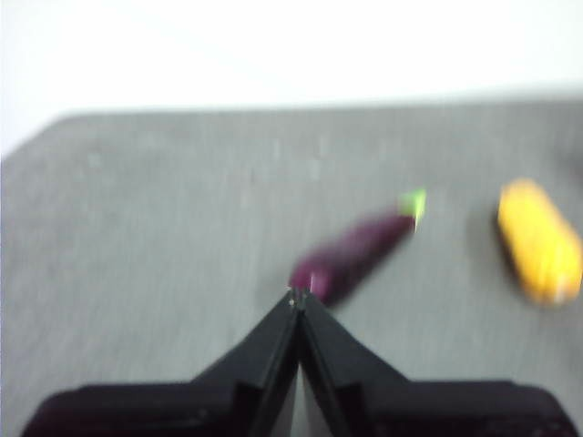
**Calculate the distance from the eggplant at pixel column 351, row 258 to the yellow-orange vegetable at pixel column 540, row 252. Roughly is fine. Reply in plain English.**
Just about 14 cm.

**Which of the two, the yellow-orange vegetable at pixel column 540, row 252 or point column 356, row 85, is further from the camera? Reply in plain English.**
My answer is point column 356, row 85.

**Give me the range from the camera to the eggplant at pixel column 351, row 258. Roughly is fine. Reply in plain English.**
It's about 31 cm away.

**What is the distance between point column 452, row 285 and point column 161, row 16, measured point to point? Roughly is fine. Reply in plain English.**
Somewhere around 59 cm.

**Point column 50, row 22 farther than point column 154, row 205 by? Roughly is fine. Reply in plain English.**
About 19 cm further away.

